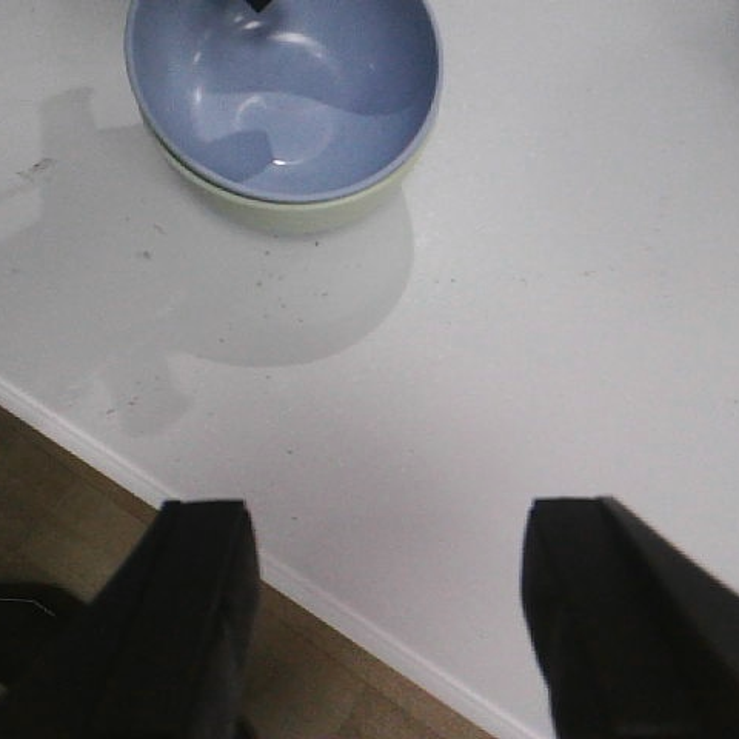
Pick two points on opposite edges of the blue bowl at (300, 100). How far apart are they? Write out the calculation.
Actual size ≈ 12.6 cm
Edges: (139, 101), (436, 101)
Size in pixels = 436 - 139 = 297 px
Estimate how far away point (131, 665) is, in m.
0.08
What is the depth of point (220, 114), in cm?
37.5
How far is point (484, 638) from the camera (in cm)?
31.1
